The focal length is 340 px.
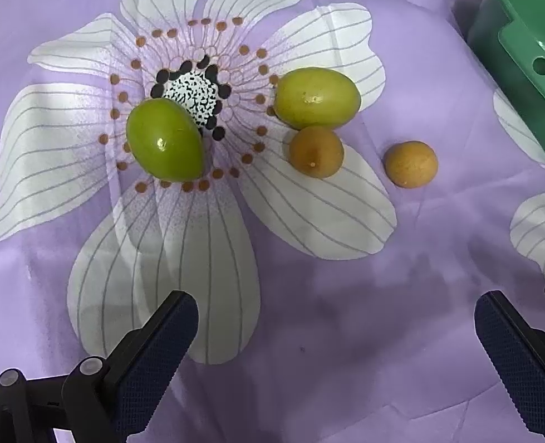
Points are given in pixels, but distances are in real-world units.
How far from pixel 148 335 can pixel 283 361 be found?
0.070 metres

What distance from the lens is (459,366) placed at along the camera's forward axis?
13.6 cm

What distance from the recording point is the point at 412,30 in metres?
0.189

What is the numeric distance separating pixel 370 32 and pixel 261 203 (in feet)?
0.424

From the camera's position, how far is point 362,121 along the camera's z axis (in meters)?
0.190

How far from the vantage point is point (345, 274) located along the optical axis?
0.519 feet

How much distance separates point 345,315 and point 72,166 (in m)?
0.148

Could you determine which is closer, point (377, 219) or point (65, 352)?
point (65, 352)

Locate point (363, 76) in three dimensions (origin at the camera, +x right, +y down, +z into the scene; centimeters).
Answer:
(5.4, -8.9, 19.1)

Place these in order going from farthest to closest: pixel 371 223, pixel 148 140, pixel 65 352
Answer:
pixel 371 223
pixel 148 140
pixel 65 352

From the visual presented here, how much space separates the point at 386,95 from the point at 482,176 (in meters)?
0.078

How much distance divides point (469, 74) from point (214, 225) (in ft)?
0.599

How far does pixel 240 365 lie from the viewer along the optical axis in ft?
0.456

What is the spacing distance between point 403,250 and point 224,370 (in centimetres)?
10.3

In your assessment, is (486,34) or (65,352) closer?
(65,352)

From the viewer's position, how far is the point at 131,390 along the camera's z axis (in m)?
0.073

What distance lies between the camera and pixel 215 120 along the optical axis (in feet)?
0.584

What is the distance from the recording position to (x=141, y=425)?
0.244ft

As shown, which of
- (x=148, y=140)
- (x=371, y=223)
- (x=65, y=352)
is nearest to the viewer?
(x=65, y=352)

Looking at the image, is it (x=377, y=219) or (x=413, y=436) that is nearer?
(x=413, y=436)

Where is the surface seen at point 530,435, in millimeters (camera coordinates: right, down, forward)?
(119, 112, 109)

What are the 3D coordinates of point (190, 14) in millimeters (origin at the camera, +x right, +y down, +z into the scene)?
(-54, -118, 171)

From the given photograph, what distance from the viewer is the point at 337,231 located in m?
0.165
